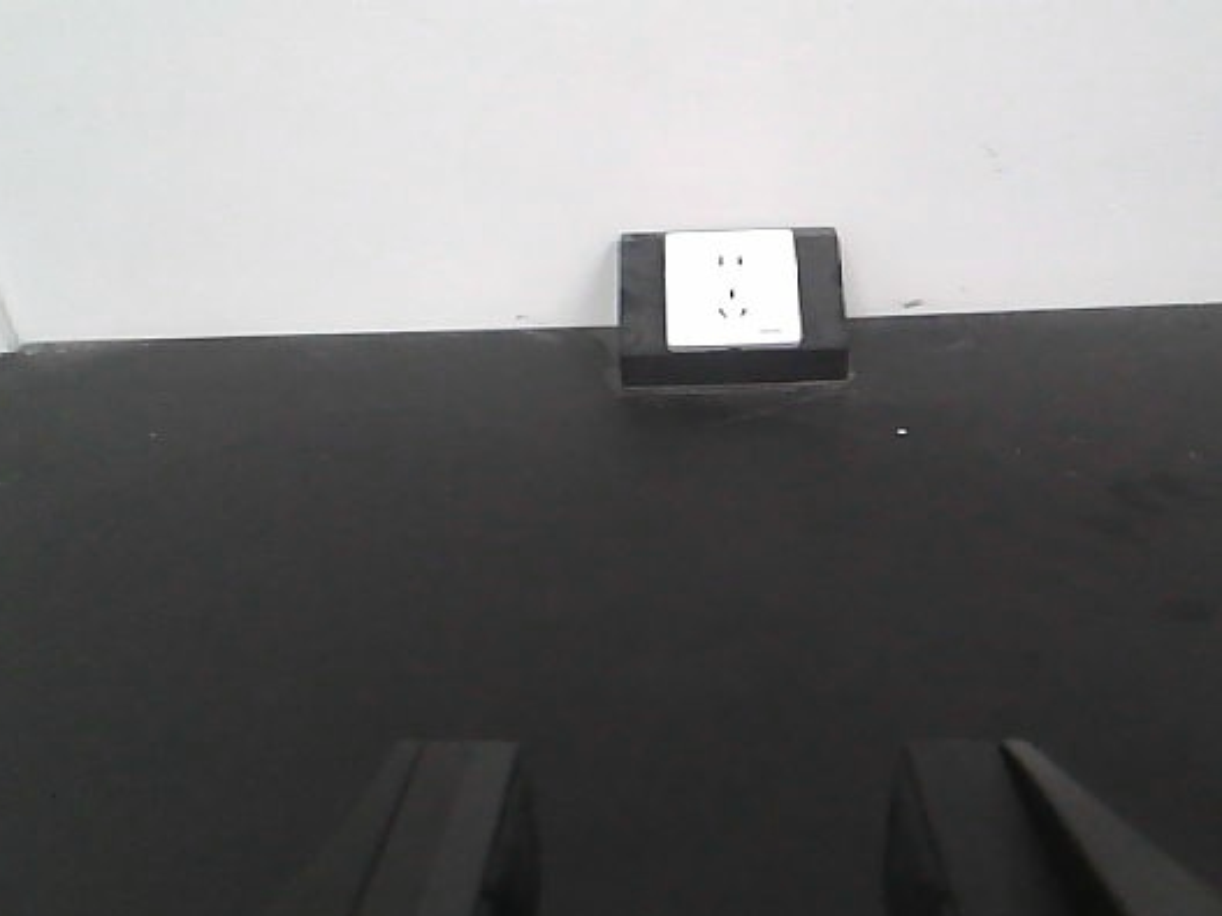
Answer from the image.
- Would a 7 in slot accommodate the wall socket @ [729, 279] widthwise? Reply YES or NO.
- YES
